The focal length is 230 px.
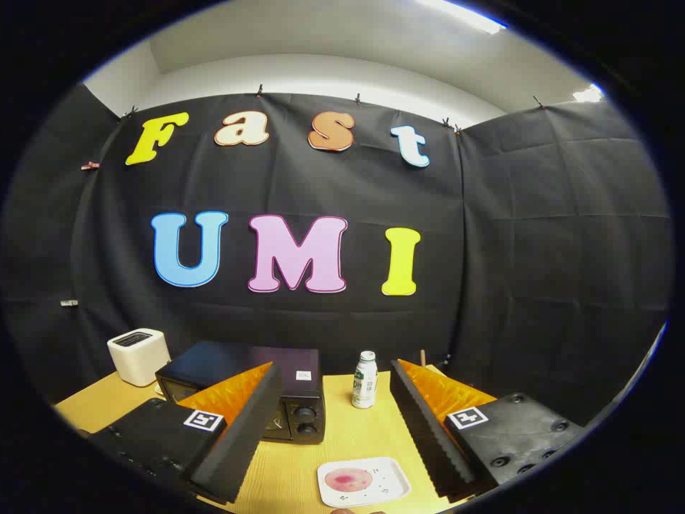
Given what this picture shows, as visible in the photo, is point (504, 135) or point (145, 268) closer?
point (145, 268)

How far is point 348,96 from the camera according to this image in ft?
3.259

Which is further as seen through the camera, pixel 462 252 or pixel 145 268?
pixel 462 252

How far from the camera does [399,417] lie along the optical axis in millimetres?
442

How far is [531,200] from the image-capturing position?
718mm

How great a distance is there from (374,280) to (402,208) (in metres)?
0.375

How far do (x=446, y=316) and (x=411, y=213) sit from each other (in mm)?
573

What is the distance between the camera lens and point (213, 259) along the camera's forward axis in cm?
76.0

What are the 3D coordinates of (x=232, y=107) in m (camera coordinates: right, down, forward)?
(-0.515, -0.830, 0.801)

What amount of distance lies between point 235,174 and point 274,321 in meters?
0.669

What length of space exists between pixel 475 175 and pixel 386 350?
1.066 meters

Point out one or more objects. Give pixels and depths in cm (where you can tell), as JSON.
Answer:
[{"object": "white pop-up toaster", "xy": [139, 355]}, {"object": "black toaster oven", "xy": [295, 391], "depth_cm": 32.2}, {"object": "small white tray", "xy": [364, 482]}, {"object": "green label", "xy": [365, 380], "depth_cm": 49.6}, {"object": "wooden table", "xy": [369, 435], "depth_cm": 37.3}]

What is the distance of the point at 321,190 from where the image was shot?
885 millimetres

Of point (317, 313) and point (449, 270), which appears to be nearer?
point (317, 313)

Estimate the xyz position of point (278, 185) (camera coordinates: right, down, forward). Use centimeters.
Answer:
(-24.5, -32.0, 84.2)

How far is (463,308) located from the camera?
3.272 ft

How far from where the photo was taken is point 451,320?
1004mm

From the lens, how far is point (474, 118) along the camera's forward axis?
1199mm
